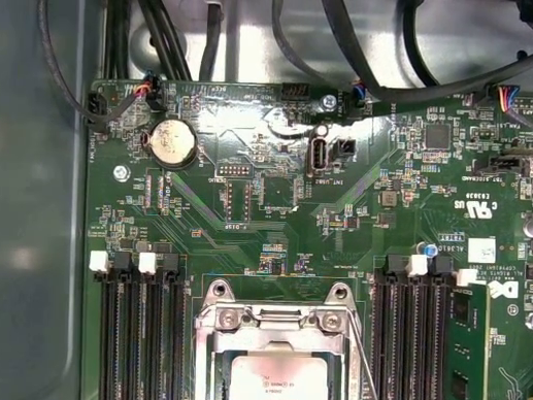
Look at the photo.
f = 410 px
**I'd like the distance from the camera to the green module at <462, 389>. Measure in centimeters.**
The depth is 17.0 centimeters.

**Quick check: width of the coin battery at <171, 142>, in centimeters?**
Something like 2.2 centimeters.

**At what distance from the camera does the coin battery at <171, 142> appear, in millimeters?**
182 millimeters or so.

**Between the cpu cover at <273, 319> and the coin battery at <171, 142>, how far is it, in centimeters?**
Just about 9.1 centimeters.

